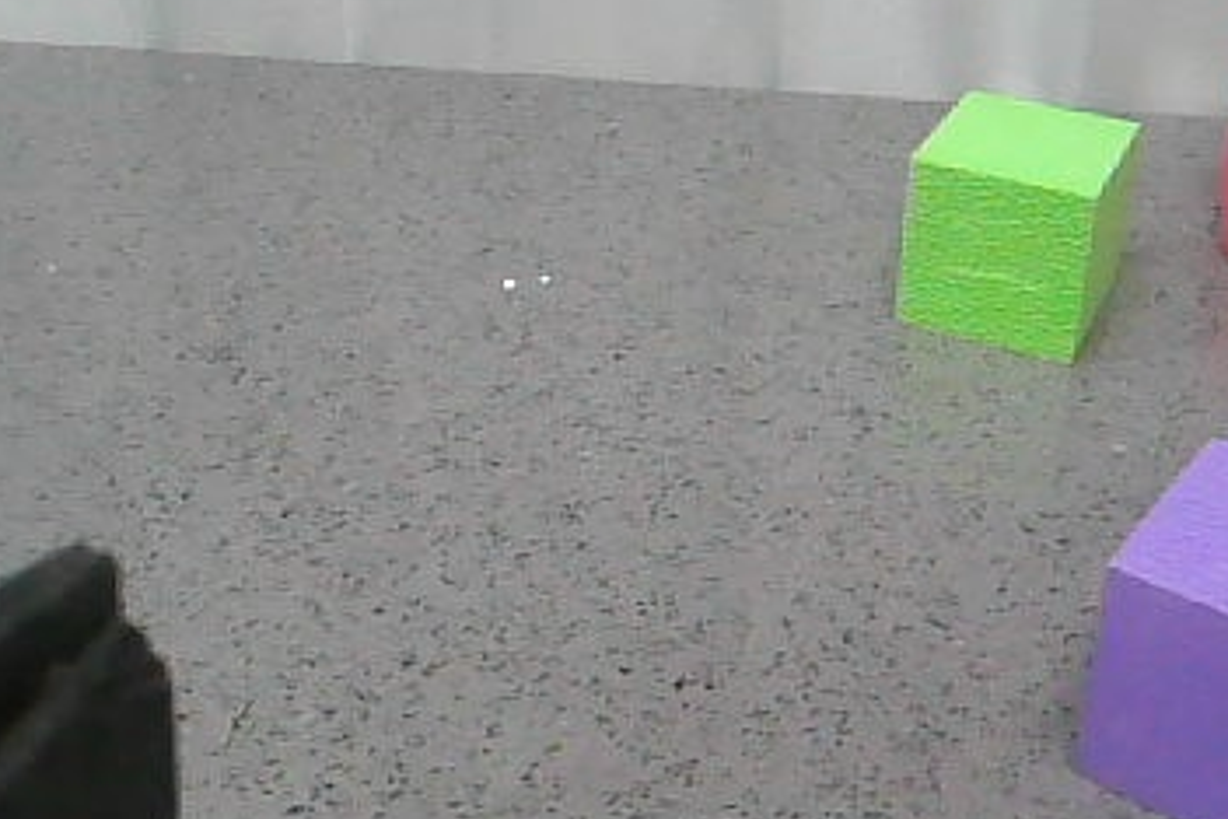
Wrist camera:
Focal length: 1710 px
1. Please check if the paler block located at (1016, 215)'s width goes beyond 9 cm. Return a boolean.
false
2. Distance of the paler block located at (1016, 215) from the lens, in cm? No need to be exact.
53 cm
